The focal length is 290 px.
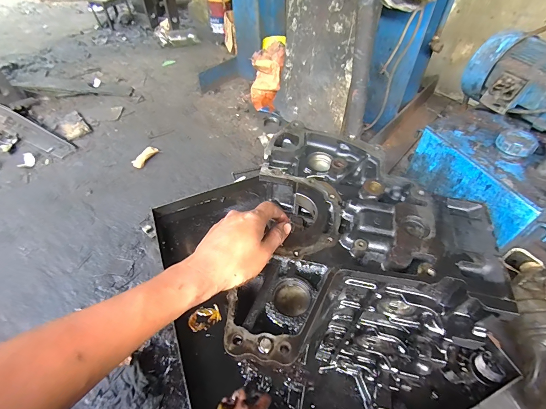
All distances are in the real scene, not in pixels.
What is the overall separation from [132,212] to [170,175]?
202 mm

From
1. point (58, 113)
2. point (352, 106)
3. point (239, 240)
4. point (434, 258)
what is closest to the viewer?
point (239, 240)

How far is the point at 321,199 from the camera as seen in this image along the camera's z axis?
426 millimetres

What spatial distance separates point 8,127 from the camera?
1.362 meters

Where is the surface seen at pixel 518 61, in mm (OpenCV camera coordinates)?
(635, -371, 760)

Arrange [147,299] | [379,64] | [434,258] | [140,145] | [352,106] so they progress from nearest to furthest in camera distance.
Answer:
[147,299]
[434,258]
[352,106]
[379,64]
[140,145]

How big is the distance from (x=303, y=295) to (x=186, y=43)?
2079 millimetres

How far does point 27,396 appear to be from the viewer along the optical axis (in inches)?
7.28

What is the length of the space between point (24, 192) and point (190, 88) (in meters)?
0.891

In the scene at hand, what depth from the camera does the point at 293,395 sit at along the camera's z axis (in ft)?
2.082

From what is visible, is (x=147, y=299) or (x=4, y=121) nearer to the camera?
(x=147, y=299)

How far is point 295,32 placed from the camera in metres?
1.219

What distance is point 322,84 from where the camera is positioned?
112.2 centimetres

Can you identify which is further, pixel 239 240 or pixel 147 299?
pixel 239 240

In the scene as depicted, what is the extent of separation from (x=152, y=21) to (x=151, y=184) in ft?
5.480

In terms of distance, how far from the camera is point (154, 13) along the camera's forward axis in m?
2.111

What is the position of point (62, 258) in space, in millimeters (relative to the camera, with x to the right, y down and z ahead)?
(-651, 168, 909)

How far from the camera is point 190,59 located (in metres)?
1.838

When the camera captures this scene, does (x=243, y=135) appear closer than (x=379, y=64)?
No

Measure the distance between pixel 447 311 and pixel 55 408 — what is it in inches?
15.48

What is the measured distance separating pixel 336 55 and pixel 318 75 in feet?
0.415

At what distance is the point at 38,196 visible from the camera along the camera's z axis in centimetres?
109.1

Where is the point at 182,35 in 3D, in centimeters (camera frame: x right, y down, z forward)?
(-60.3, -112.5, 195.9)
